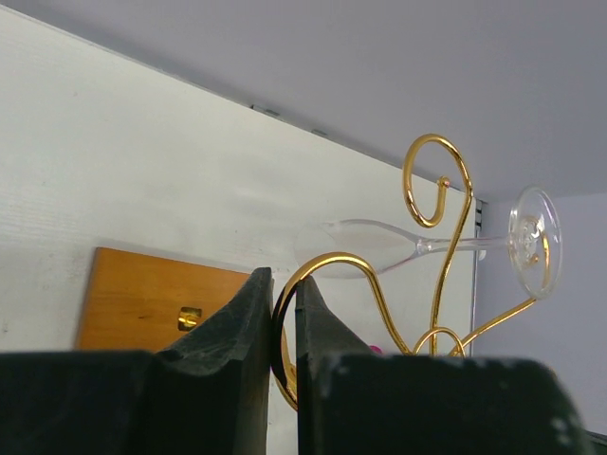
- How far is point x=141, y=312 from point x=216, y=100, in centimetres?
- The distance is about 26.1 centimetres.
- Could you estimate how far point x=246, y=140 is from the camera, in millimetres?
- Estimated at 524 millimetres.
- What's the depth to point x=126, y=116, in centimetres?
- Roughly 42.9 centimetres.
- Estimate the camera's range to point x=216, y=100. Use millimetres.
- The depth is 499 millimetres.
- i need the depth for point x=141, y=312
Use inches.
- Point x=141, y=312 sits about 16.5 inches away.
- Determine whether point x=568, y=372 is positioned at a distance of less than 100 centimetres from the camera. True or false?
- true
